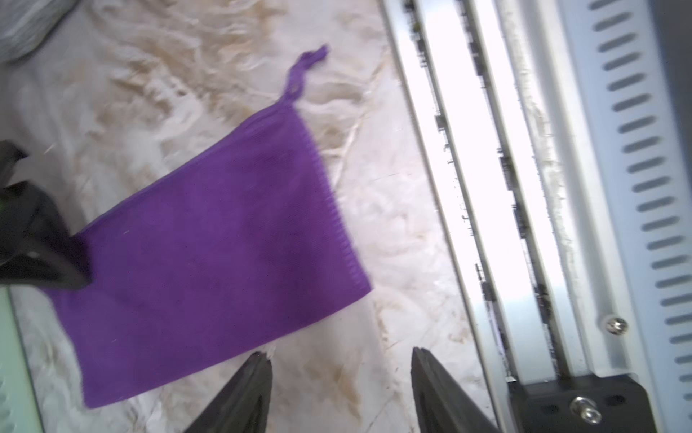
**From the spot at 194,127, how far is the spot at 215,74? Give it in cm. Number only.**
4.1

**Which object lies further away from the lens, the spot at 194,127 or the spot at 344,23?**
spot at 194,127

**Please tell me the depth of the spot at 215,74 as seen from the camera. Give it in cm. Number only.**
18.3

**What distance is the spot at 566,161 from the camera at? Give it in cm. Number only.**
14.6

